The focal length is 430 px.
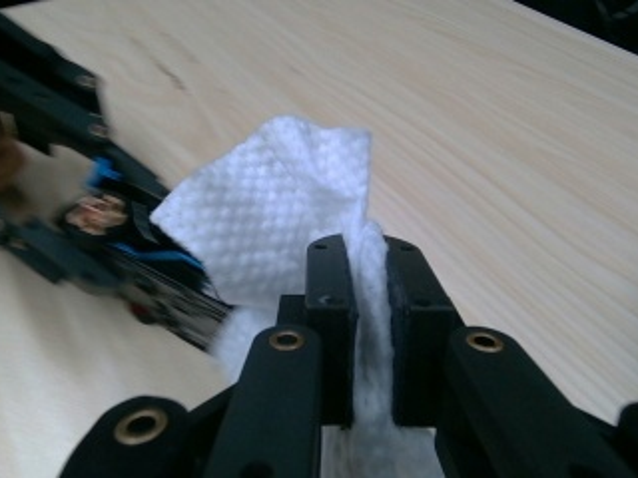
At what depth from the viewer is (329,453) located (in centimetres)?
8.2

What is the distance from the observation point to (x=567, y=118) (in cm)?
30.2

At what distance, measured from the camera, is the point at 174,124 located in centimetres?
28.3

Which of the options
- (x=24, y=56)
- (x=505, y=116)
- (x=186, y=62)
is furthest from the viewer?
(x=186, y=62)

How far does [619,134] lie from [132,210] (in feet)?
1.02

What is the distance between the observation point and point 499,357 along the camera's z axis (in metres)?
0.06

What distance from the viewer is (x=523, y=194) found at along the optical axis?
0.25m

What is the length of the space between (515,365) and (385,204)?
186 millimetres

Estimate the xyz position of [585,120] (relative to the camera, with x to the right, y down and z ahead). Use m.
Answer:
(0.186, -0.083, 0.301)

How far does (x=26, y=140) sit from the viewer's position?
20.0 centimetres

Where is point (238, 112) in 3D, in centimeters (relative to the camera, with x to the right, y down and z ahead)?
(-5.5, -8.6, 29.3)

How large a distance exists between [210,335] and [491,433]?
0.13m

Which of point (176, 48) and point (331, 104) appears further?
point (176, 48)

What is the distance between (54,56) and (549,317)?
0.793 feet

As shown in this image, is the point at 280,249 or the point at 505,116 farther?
the point at 505,116

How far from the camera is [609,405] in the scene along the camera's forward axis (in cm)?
17.6

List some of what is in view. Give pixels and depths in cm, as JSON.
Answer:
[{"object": "white wet wipe", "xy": [280, 204], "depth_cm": 11.8}]

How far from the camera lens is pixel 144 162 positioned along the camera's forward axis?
10.17 inches
